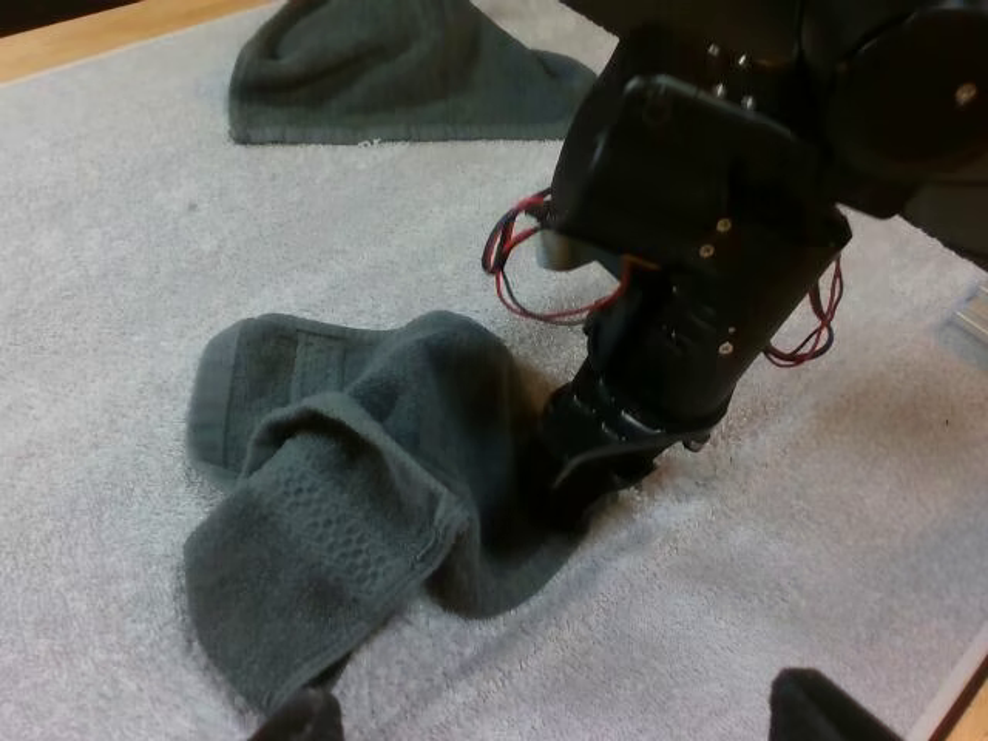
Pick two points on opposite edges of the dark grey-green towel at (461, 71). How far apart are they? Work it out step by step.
Real size ≈ 23.9 cm
Edge pixels: (233, 71), (590, 71)
Size in the image = 590 - 233 = 357 px
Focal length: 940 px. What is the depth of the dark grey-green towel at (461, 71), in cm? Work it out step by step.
Distance = focal length · real size / size in the image = 940 · 23.9 / 357 = 62.9 cm
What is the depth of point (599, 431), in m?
0.374
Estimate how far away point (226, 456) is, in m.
0.421
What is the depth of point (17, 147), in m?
0.530
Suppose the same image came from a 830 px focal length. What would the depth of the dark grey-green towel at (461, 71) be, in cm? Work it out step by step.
Distance = focal length · real size / size in the image = 830 · 23.9 / 357 = 55.6 cm
